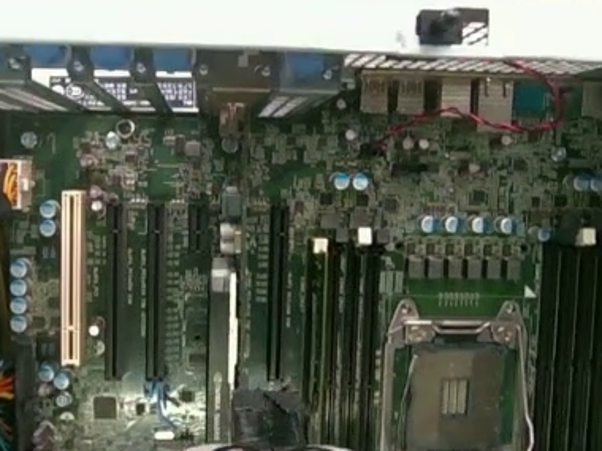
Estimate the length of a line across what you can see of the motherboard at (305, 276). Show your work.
Real size ≈ 27.2 cm
Endpoints: (11, 271), (541, 281)
Apparent size = √((541 - 11)² + (281 - 271)²) = 530 px
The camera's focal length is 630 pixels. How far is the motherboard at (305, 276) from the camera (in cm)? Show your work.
Distance = focal length · real size / apparent size = 630 · 27.2 / 530 = 32.3 cm
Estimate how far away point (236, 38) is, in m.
0.163
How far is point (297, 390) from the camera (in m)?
0.323
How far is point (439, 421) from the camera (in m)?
0.327
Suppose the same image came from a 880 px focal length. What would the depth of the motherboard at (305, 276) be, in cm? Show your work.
Distance = focal length · real size / apparent size = 880 · 27.2 / 530 = 45.2 cm
